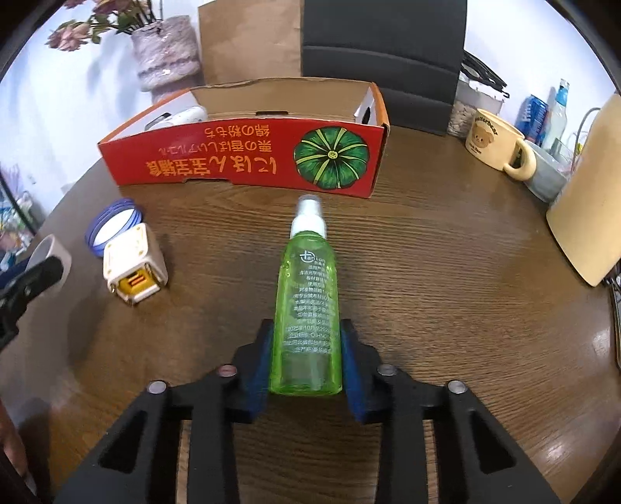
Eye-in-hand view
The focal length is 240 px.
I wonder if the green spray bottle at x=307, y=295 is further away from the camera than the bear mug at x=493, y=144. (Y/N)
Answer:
N
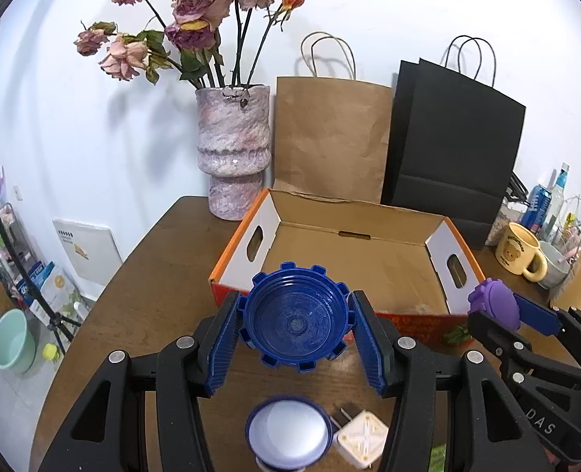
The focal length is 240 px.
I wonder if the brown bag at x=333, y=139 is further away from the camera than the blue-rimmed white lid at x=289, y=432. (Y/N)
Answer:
Y
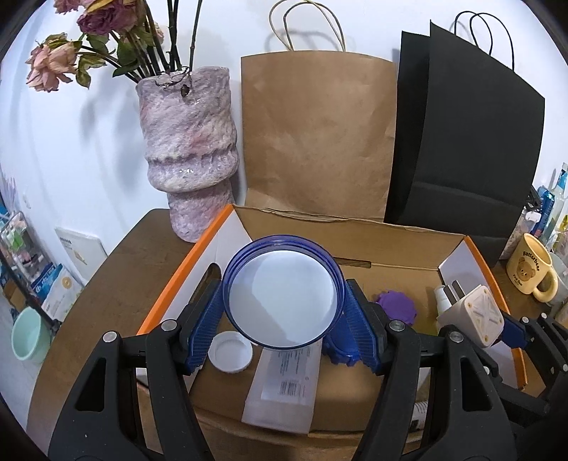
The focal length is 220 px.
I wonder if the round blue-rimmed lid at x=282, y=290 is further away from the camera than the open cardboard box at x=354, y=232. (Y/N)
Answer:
N
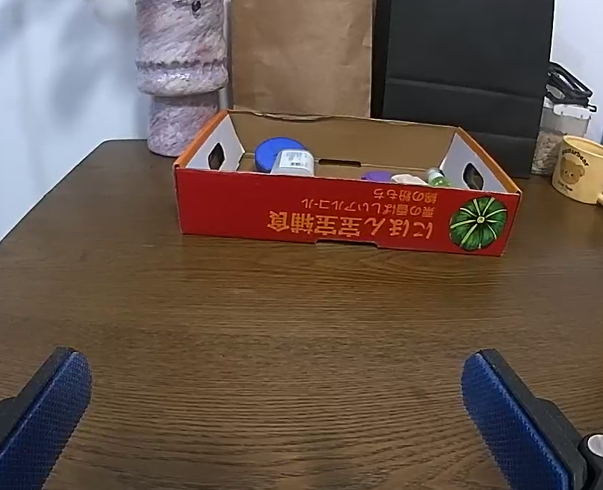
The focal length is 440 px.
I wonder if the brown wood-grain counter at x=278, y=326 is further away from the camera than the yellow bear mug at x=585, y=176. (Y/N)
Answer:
N
